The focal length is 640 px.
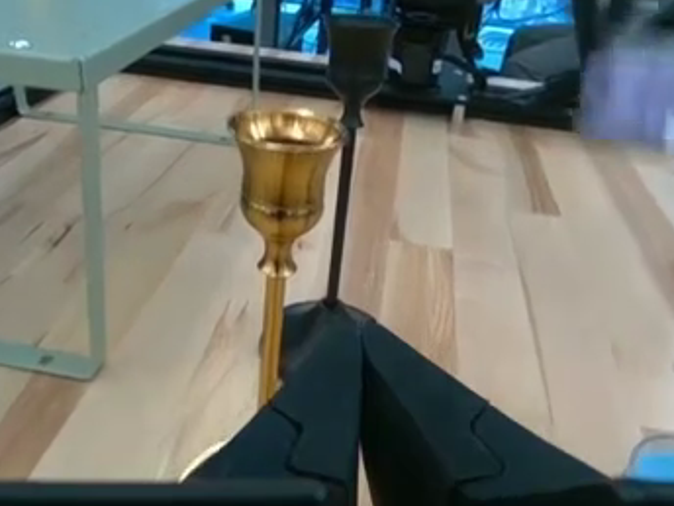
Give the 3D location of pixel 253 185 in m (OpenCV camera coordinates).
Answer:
(-0.023, -0.019, 0.174)

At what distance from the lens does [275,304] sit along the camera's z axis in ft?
0.655

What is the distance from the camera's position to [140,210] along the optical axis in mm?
460

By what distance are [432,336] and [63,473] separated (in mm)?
206

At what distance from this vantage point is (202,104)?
669mm

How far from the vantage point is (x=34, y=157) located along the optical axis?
1.695 feet

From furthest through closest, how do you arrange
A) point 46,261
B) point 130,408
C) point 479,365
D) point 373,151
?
1. point 373,151
2. point 46,261
3. point 479,365
4. point 130,408

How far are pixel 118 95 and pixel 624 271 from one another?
523 mm

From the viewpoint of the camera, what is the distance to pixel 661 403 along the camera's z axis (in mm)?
341

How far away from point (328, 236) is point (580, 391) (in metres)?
0.197

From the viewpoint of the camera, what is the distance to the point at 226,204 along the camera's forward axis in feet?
1.573

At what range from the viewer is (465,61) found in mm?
715

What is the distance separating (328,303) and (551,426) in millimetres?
128

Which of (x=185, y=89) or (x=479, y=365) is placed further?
(x=185, y=89)

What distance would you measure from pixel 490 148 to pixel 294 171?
1.648 ft

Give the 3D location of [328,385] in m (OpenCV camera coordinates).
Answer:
(-0.001, 0.017, 0.080)

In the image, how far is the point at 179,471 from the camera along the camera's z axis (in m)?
0.268

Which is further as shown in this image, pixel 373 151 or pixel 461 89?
pixel 461 89

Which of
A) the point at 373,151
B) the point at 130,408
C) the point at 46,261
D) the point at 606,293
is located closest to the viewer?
the point at 130,408

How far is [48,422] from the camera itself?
11.11 inches

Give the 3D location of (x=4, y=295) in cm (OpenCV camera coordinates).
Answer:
(-19.3, 2.4, 35.7)

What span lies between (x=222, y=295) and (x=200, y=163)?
0.193 m

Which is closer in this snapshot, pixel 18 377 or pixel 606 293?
pixel 18 377
